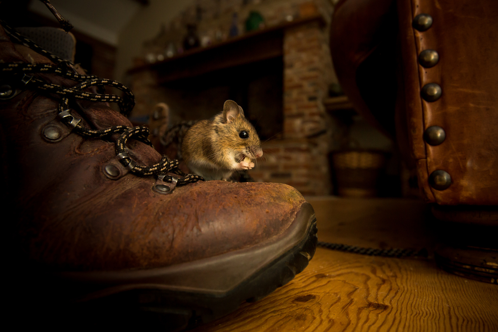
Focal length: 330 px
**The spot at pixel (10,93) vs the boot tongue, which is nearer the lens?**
the spot at pixel (10,93)

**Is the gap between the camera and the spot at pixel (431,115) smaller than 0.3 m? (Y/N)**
Y

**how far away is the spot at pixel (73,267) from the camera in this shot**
~0.16 m

